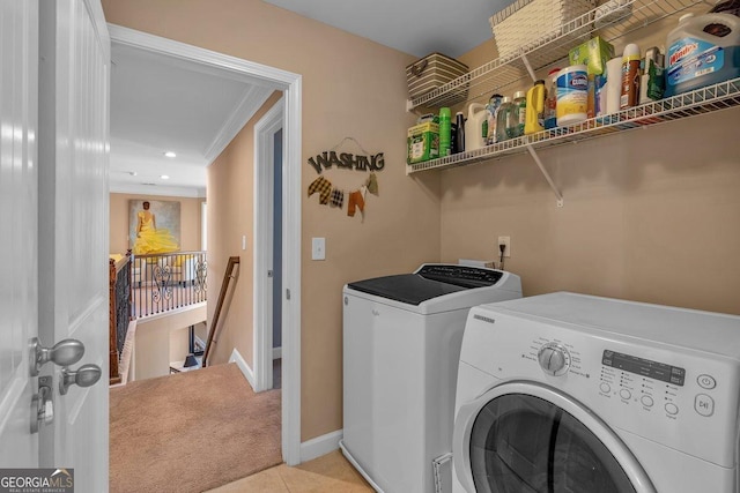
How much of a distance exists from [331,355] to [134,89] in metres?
2.57

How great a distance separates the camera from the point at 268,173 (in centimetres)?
272

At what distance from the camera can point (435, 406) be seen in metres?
1.33

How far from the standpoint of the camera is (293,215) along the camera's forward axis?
1.76 metres

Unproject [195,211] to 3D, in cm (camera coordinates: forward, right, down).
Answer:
(850, -431, -86)

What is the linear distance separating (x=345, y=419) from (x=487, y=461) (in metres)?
0.96

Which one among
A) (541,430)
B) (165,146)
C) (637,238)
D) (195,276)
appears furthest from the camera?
(195,276)

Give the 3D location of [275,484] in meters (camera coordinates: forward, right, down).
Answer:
(1.63, -0.45, 1.13)

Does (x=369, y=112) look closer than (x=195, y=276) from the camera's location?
Yes

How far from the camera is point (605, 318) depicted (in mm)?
990

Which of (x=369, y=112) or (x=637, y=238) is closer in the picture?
(x=637, y=238)

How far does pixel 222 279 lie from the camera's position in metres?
3.91

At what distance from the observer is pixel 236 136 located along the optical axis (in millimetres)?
3504

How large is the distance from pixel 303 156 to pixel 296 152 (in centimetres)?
4

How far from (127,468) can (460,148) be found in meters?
2.39

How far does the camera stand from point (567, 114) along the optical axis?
128cm

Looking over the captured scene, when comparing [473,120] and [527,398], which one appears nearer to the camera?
[527,398]

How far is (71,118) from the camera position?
0.74 metres

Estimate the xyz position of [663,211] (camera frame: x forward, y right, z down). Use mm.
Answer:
(1327, 1134, -134)

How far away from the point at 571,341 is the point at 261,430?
1906mm

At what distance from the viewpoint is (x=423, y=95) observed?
204cm

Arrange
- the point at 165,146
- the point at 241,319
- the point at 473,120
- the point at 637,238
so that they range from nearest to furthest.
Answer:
the point at 637,238, the point at 473,120, the point at 241,319, the point at 165,146

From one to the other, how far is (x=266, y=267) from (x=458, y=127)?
176cm
